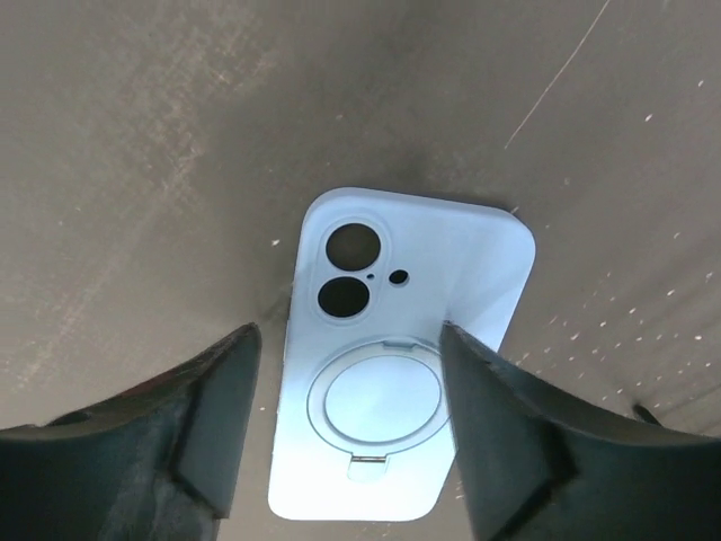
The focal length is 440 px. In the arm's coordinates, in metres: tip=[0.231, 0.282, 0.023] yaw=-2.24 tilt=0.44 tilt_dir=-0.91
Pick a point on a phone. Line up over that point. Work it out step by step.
Phone: at (391, 265)
Where the gripper would land: (349, 334)
Offset right in the picture ≈ 0.014 m
Offset up in the picture ≈ 0.025 m
Picture right, in the arm's axes = (cos(yaw), sin(yaw)) = (cos(-2.24), sin(-2.24)) = (-0.620, -0.784)
Picture up, in the arm's axes = (-sin(yaw), cos(yaw)) = (0.784, -0.620)
Move = offset right × picture right + offset up × picture up = 0.014 × (-0.620, -0.784) + 0.025 × (0.784, -0.620) = (0.011, -0.026) m
Goal = tip + move = (0.231, 0.282) + (0.011, -0.026) = (0.242, 0.256) m
Distance to move = √(0.011² + (-0.026)²) = 0.028 m
Lined up already (within 0.02 m)? 0.028 ≥ 0.02, so no
